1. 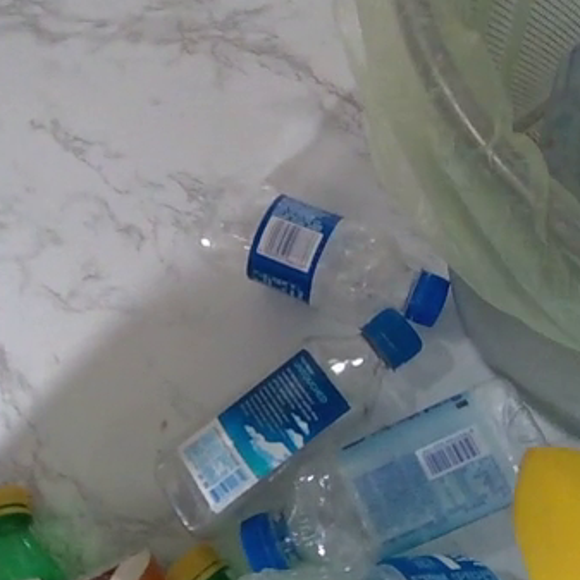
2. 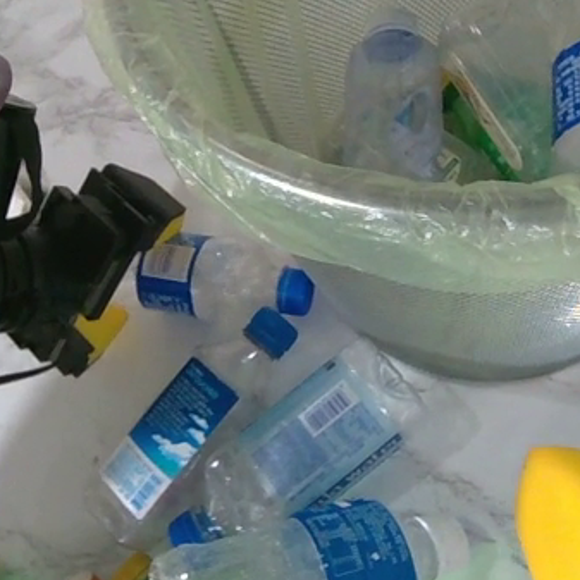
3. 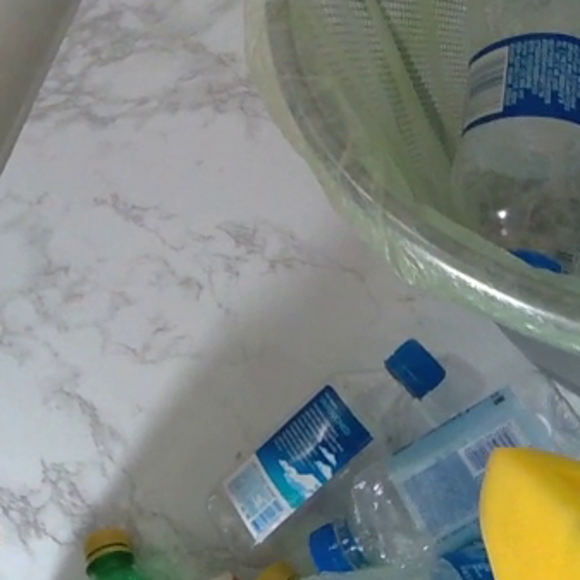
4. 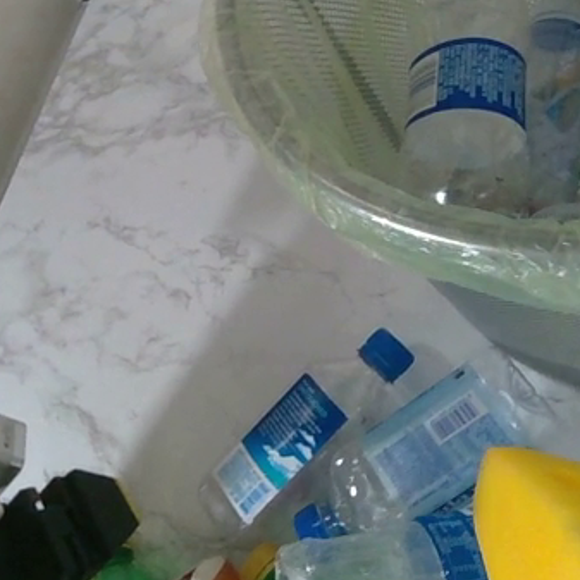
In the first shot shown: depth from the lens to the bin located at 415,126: 161 mm
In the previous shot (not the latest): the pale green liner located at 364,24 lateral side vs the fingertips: right
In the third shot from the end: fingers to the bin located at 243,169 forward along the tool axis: 104 mm
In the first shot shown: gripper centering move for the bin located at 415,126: right 44 mm, then up 24 mm
